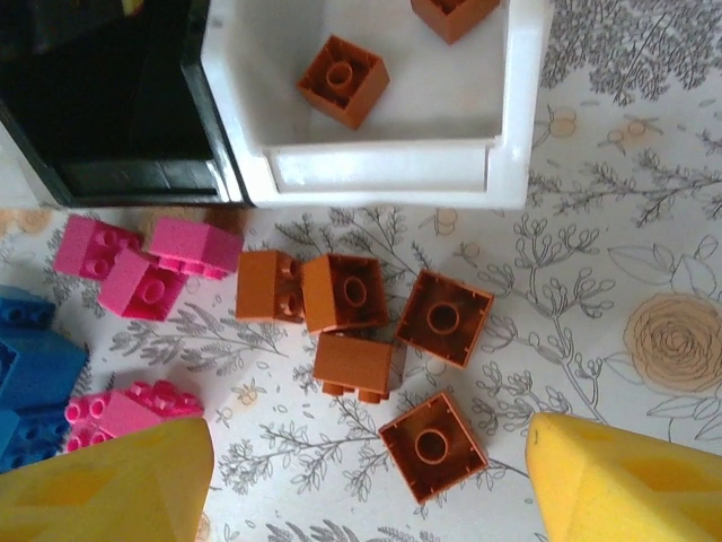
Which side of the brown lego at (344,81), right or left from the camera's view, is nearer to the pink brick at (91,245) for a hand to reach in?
Left
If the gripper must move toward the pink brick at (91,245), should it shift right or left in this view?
Left
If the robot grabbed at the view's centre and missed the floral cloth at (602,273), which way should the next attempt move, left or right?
Right
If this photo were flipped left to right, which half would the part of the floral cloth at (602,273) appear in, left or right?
Left
